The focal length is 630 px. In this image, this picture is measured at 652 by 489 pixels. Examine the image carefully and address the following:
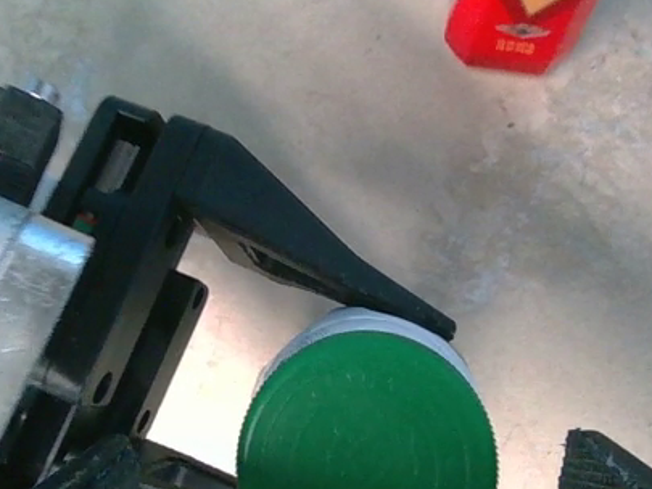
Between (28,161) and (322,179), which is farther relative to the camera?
(322,179)

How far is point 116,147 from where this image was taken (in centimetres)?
16.0

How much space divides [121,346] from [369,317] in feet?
0.209

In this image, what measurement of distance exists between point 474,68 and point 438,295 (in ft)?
0.384

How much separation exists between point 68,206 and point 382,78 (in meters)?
0.207

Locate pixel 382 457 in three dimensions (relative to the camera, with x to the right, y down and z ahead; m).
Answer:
(0.008, 0.032, 0.093)

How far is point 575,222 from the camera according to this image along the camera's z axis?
0.301 metres

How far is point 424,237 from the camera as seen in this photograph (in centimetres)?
30.4

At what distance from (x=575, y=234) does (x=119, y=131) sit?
0.223 m

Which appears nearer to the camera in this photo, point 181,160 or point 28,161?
point 28,161

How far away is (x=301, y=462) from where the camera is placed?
9.4 centimetres

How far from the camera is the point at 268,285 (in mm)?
303

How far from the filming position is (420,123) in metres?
0.315

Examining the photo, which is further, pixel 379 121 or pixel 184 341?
pixel 379 121

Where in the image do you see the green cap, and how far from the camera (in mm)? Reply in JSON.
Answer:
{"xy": [366, 476], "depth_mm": 93}

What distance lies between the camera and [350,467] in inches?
3.67

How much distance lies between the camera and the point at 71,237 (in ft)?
0.290

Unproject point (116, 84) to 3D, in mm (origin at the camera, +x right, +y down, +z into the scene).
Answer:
(-107, -82, 327)
